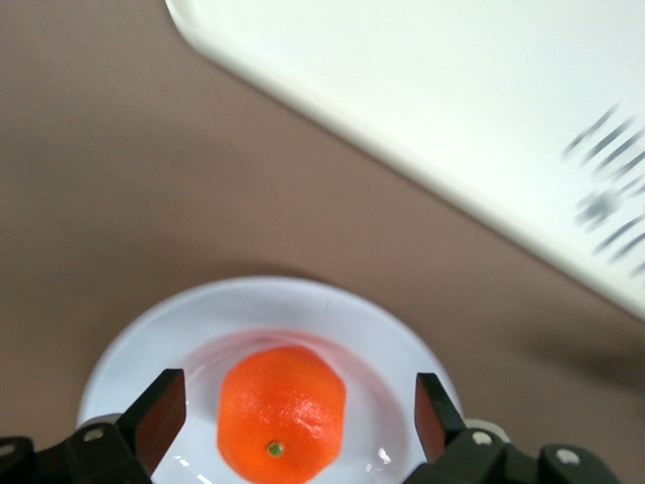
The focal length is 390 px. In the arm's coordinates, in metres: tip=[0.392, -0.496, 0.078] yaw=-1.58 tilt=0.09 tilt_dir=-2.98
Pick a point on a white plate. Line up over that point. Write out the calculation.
White plate: pixel (333, 312)
Spot straight below the gripper: (305, 335)
Error right in the image ≈ 0.015 m
Error up in the image ≈ 0.016 m
Image right, in the arm's axes = (cos(yaw), sin(yaw)) = (cos(-1.58), sin(-1.58)) = (-0.009, -1.000)
Image up, in the arm's axes = (-sin(yaw), cos(yaw)) = (1.000, -0.009)
Move = error right × image right + error up × image up = 0.015 × (-0.009, -1.000) + 0.016 × (1.000, -0.009) = (0.016, -0.015) m
Target = tip + move = (0.392, -0.496) + (0.016, -0.015) = (0.408, -0.511) m
Distance to move = √(0.016² + (-0.015)²) = 0.022 m
Lined up to begin with (within 0.02 m)? 0.022 ≥ 0.02, so no
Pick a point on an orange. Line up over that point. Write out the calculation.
Orange: pixel (281, 413)
Spot straight below the gripper: (305, 335)
Error right in the image ≈ -0.012 m
Error up in the image ≈ -0.026 m
Image right, in the arm's axes = (cos(yaw), sin(yaw)) = (cos(-1.58), sin(-1.58)) = (-0.009, -1.000)
Image up, in the arm's axes = (-sin(yaw), cos(yaw)) = (1.000, -0.009)
Move = error right × image right + error up × image up = -0.012 × (-0.009, -1.000) + (-0.026) × (1.000, -0.009) = (-0.026, 0.012) m
Target = tip + move = (0.392, -0.496) + (-0.026, 0.012) = (0.366, -0.484) m
Distance to move = √((-0.026)² + 0.012²) = 0.029 m
Lined up to begin with (within 0.02 m)? 0.029 ≥ 0.02, so no
